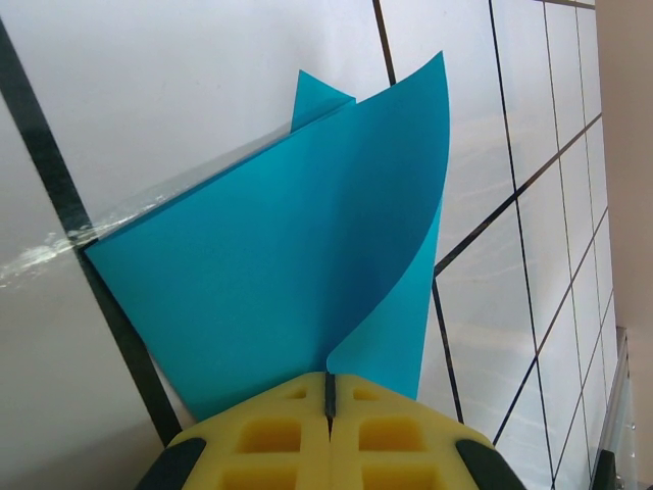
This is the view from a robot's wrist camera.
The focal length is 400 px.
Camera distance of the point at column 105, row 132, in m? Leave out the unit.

0.065

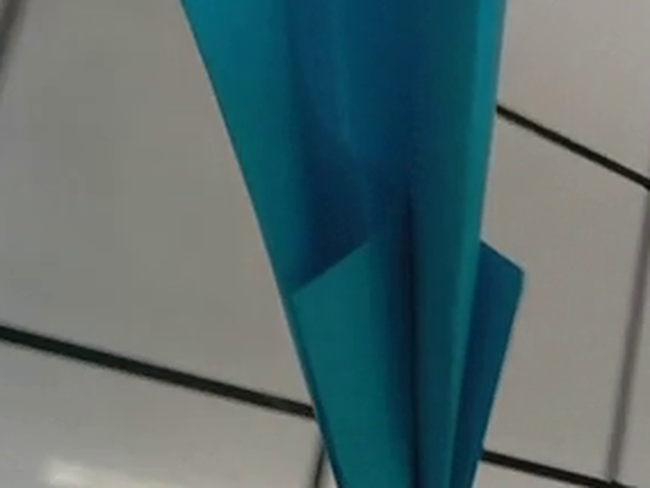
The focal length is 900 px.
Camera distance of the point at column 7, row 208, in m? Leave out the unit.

0.202

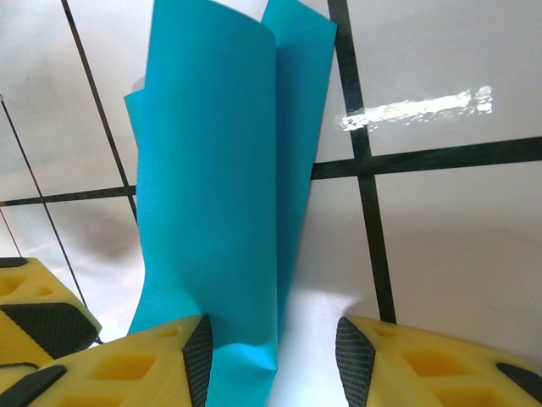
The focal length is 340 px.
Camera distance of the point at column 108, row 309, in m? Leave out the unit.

0.191

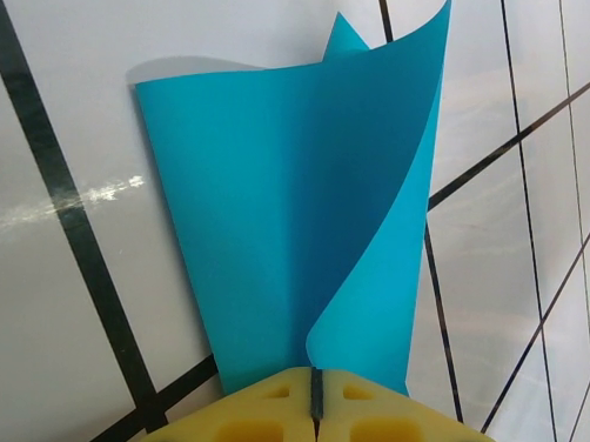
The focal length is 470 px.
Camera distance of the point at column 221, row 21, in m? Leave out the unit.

0.090

